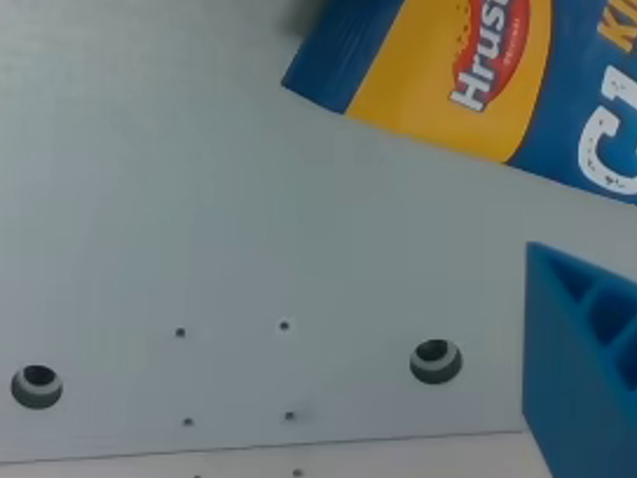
| depth at the spot at <514, 397> | 0.436 m |
| sensor-to-spot at <603, 19> distance | 0.363 m |
| the spot at <52, 476> z distance from camera | 0.437 m |
| sensor-to-spot at <26, 352> distance | 0.416 m |
| the spot at <247, 66> z distance from camera | 0.381 m |
